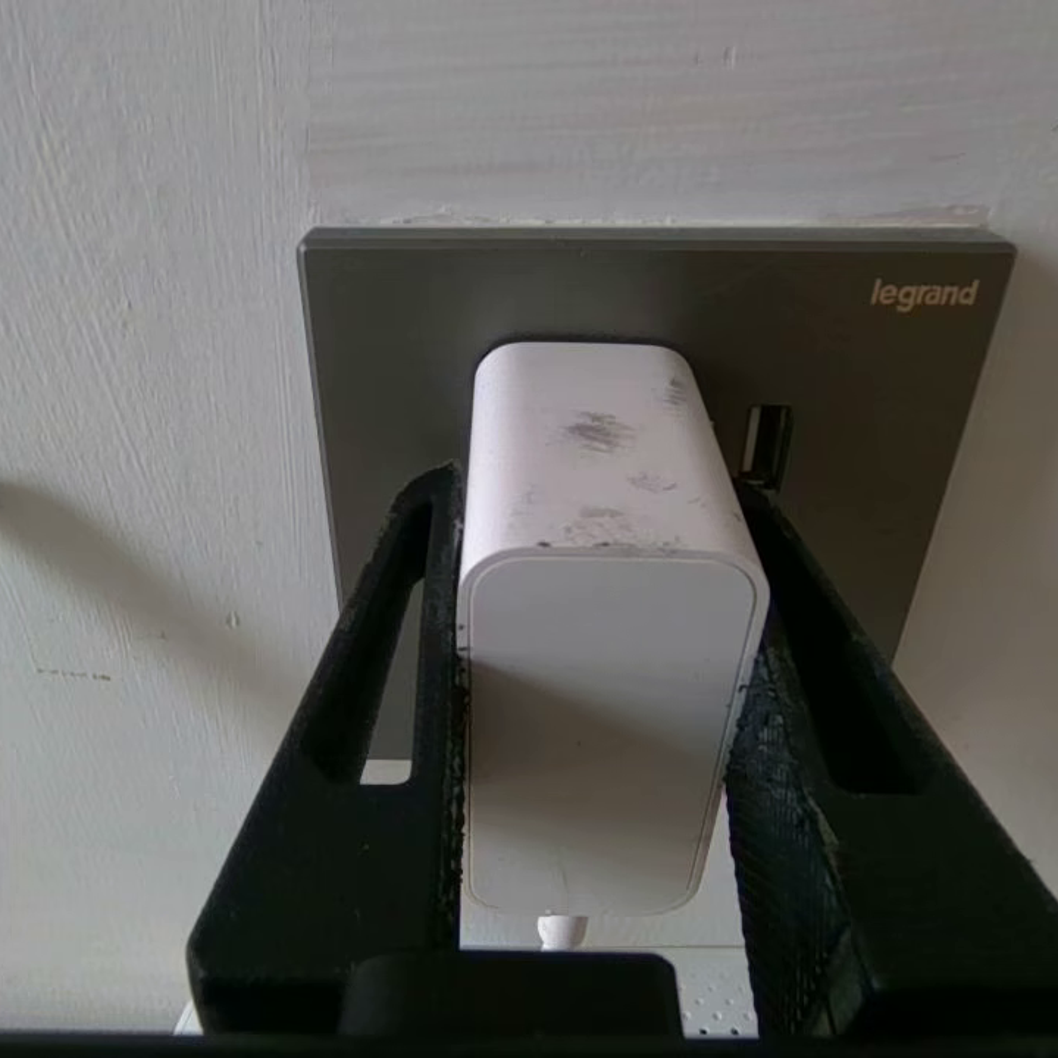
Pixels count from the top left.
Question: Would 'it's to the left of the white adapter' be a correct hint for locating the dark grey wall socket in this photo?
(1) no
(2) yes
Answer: 1

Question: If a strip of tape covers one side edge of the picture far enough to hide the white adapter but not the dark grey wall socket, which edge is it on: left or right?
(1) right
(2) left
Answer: 2

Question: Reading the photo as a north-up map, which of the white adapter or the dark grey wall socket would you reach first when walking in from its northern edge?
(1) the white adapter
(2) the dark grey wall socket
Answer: 2

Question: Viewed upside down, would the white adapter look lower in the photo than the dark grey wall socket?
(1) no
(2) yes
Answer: 1

